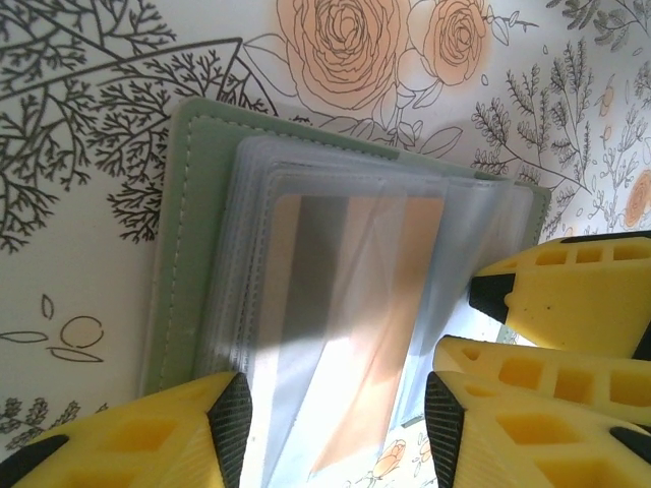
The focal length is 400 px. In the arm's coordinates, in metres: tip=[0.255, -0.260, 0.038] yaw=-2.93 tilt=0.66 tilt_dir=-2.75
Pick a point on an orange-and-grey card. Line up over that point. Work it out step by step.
Orange-and-grey card: at (417, 255)
Spot straight below the gripper: (300, 358)
Gap right in the image ~ 0.043 m
Gap up in the image ~ 0.019 m
Image right, in the arm's axes = (cos(yaw), sin(yaw)) = (cos(-2.93), sin(-2.93)) = (-0.978, -0.210)
Image up, in the arm's axes = (-sin(yaw), cos(yaw)) = (0.210, -0.978)
Move = gap right * image right + gap up * image up = 0.043 * (-0.978, -0.210) + 0.019 * (0.210, -0.978) = (-0.038, -0.028) m
Target = tip + move = (0.255, -0.260) + (-0.038, -0.028) = (0.217, -0.288) m
Length of the move = sqrt((-0.038)**2 + (-0.028)**2) = 0.047 m
Lined up before moving (within 0.02 m)? 0.047 >= 0.02, so no
